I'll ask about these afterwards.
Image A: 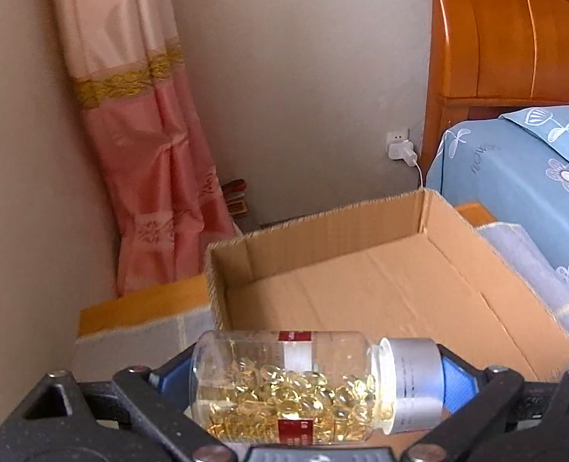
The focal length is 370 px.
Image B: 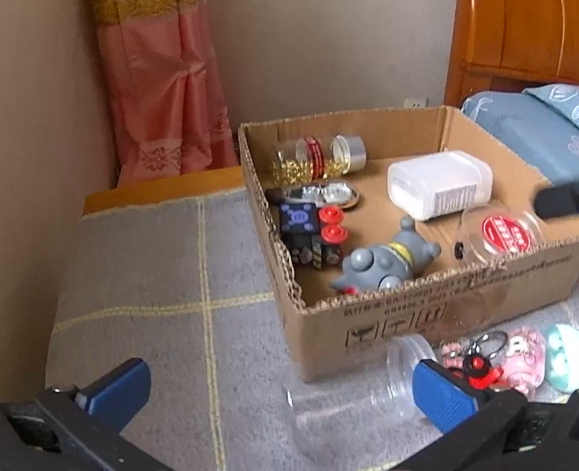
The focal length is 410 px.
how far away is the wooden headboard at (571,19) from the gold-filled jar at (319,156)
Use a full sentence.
The distance from the gold-filled jar at (319,156) to the wooden headboard at (571,19) is 1.164 m.
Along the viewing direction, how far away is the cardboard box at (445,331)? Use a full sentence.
From the viewpoint of this photo, the cardboard box at (445,331) is 0.260 m away.
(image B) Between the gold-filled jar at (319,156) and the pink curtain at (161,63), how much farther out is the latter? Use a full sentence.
Compared with the gold-filled jar at (319,156), the pink curtain at (161,63) is farther from the lens by 0.317 m.
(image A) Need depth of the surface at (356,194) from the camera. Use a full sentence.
The surface at (356,194) appears at a camera distance of 1.262 m.
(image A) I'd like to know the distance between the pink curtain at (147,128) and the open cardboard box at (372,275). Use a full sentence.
Between the pink curtain at (147,128) and the open cardboard box at (372,275), the distance is 0.514 m.
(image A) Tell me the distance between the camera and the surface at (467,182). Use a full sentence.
The surface at (467,182) has a depth from the camera of 0.890 m.
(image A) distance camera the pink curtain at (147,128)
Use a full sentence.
Measured from the camera, the pink curtain at (147,128) is 0.649 m away.
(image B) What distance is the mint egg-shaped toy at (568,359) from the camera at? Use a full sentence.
The estimated depth of the mint egg-shaped toy at (568,359) from the camera is 0.235 m.
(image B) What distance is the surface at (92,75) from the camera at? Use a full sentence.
The z-distance from the camera to the surface at (92,75) is 0.675 m.
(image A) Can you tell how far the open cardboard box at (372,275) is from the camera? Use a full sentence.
The open cardboard box at (372,275) is at a depth of 0.370 m.
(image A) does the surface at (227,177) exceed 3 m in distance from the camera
no
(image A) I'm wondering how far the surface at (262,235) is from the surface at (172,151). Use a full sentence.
From the surface at (172,151) to the surface at (262,235) it is 0.439 m.
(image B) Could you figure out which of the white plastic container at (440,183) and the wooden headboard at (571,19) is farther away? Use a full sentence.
Of the pair the white plastic container at (440,183) and the wooden headboard at (571,19), the one farther out is the wooden headboard.
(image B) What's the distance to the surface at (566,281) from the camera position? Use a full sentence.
Along the camera's viewing axis, the surface at (566,281) is 0.273 m out.
